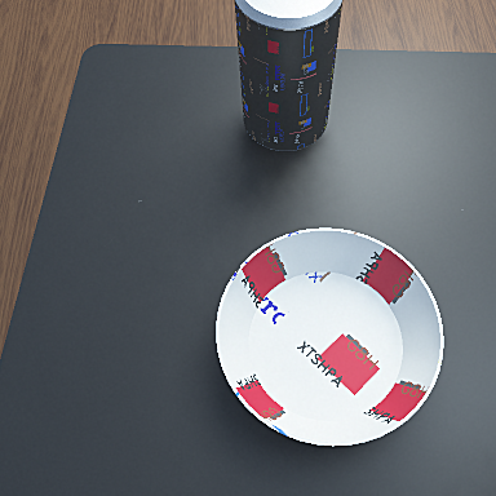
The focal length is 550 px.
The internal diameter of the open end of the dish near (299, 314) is 13.0 cm.
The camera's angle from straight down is 28 deg.
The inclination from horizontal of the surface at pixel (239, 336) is 58 deg.
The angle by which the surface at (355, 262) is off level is 58 deg.
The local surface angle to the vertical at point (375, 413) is 34 deg.
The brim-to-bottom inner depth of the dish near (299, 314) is 2.8 cm.
